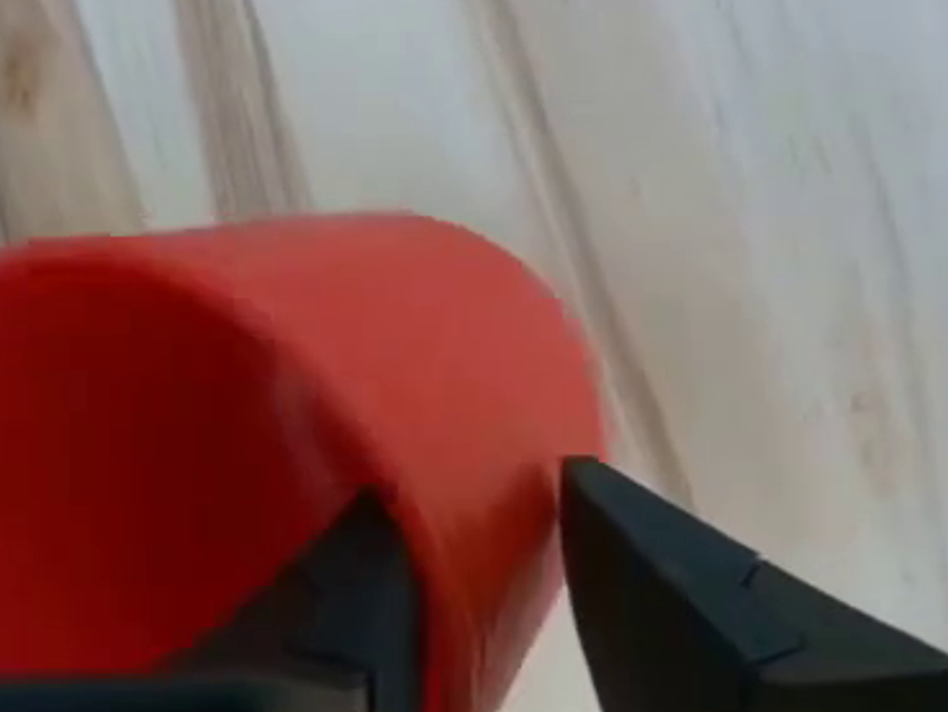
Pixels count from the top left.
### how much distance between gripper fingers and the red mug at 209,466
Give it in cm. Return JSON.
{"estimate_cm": 5.1}

